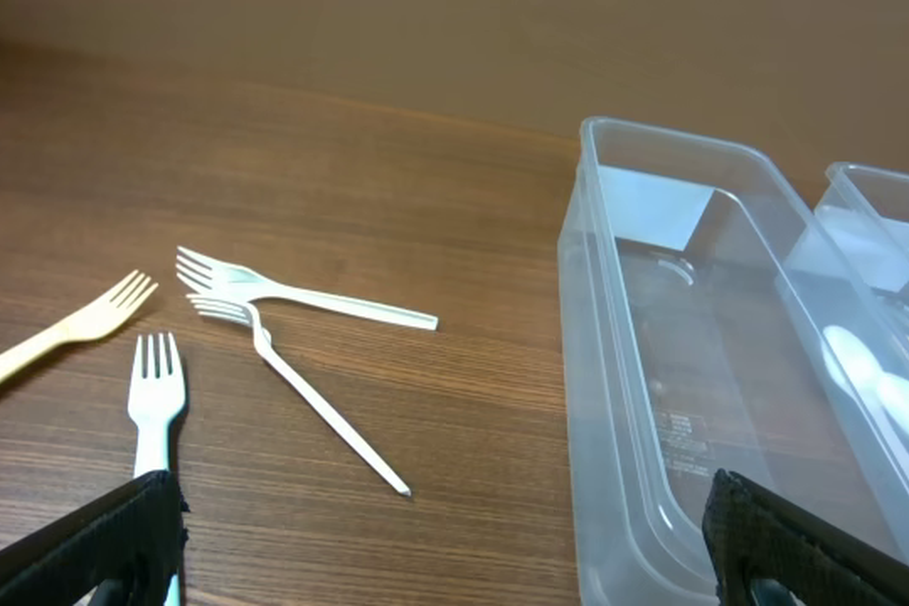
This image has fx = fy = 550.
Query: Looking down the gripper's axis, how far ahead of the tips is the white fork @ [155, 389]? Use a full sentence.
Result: Along the gripper's pointing direction, the white fork @ [155, 389] lies ahead of the fingertips by 6.1 inches.
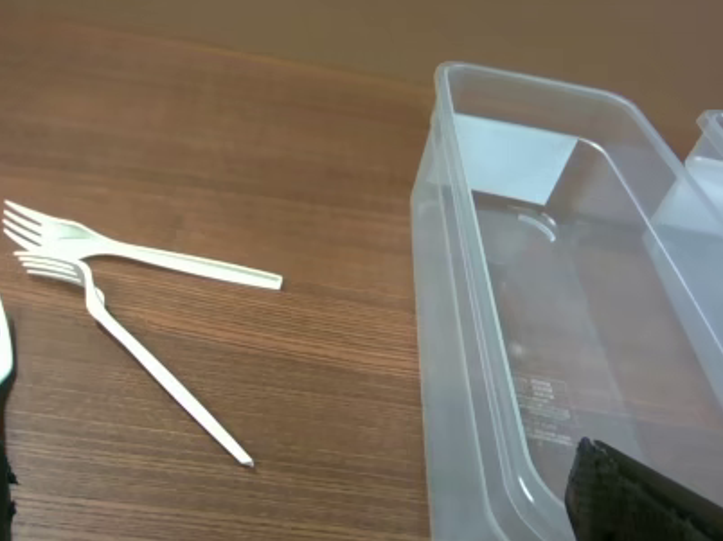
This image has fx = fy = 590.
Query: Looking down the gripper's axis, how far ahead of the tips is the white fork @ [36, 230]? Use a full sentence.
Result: Along the gripper's pointing direction, the white fork @ [36, 230] lies ahead of the fingertips by 9.8 inches.
